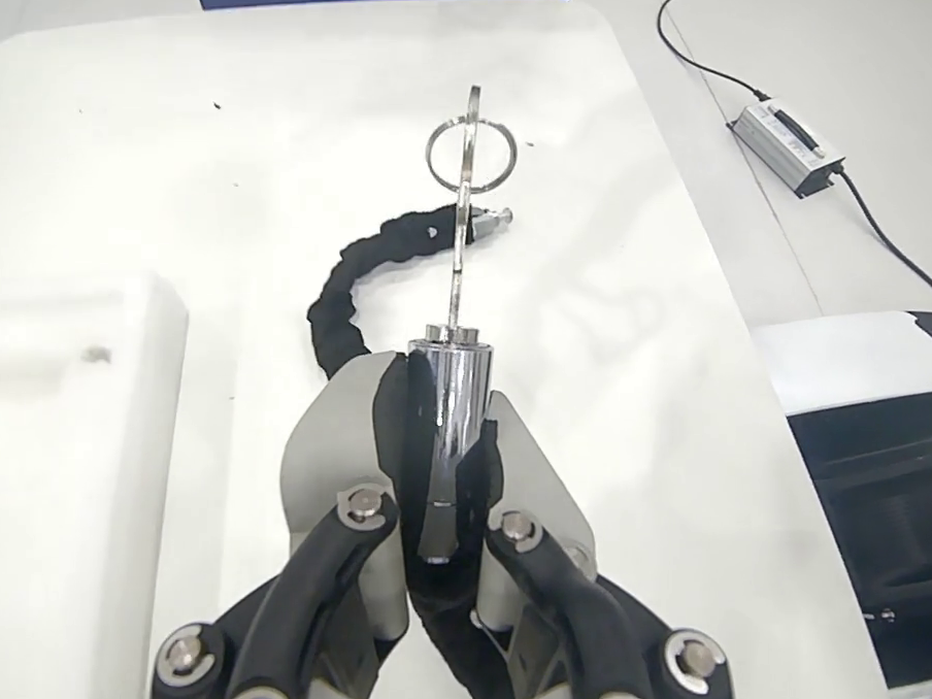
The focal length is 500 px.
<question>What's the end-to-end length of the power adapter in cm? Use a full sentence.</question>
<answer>The span of the power adapter along its longest direction is 28.9 cm.</answer>
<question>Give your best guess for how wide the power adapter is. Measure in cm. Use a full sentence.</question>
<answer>The width of the power adapter is 14.1 cm.</answer>
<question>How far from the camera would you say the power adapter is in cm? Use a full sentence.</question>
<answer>Relative to the camera, the power adapter sits at a depth of 114.7 cm.</answer>
